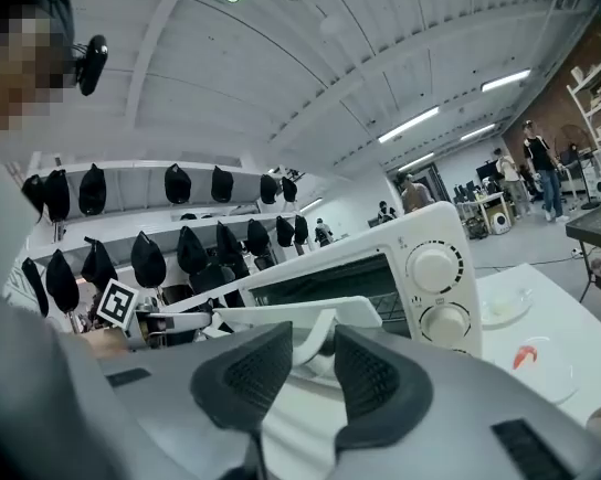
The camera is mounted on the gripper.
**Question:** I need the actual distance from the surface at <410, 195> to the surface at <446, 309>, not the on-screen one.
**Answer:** 2.44 m

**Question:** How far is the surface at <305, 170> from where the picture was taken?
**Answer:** 3.13 m

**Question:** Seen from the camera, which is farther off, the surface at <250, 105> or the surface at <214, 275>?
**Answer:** The surface at <250, 105>

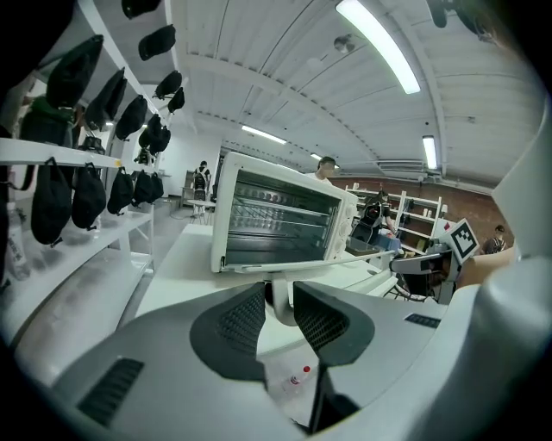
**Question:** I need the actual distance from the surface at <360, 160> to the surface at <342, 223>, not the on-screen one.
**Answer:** 4.52 m

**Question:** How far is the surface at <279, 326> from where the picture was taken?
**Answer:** 0.18 m

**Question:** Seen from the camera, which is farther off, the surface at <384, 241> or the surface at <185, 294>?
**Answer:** The surface at <384, 241>

